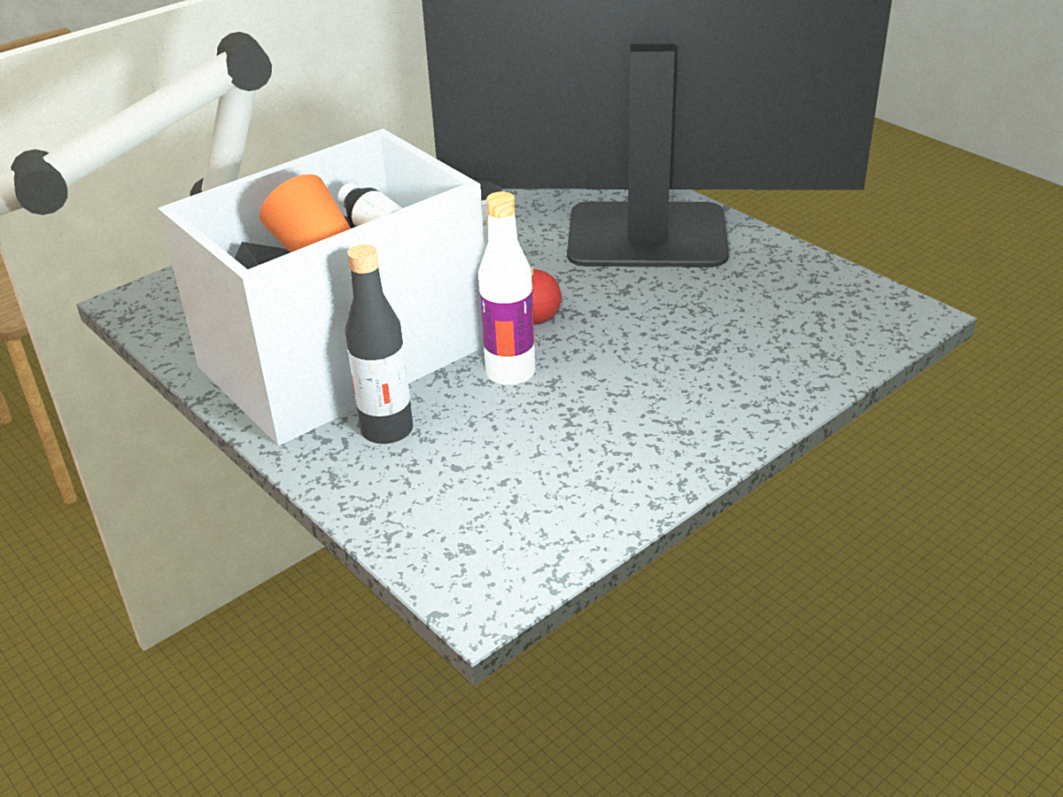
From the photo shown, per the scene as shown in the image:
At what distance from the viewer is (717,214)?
1.707m

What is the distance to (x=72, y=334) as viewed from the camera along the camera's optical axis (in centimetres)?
187.8

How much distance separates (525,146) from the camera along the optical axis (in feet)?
5.289

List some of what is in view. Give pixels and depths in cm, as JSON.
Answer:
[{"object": "monitor", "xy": [655, 108], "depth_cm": 153.7}]

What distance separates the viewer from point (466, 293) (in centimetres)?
142.2

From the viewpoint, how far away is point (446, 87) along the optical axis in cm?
156.9

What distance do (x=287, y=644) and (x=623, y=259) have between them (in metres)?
1.100

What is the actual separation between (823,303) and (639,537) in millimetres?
495

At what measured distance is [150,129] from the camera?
1386 mm

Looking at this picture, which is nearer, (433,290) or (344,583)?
(433,290)

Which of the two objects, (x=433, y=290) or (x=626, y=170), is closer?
(x=433, y=290)

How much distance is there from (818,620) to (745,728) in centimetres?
29.8

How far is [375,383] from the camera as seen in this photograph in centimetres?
129.0

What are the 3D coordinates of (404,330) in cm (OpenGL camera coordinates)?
(-14.7, 7.8, -138.6)

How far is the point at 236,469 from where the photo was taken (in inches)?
87.80

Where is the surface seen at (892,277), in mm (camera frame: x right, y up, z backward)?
(973, 326, -3228)

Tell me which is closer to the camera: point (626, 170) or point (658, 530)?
point (658, 530)

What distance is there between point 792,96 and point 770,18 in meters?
0.108
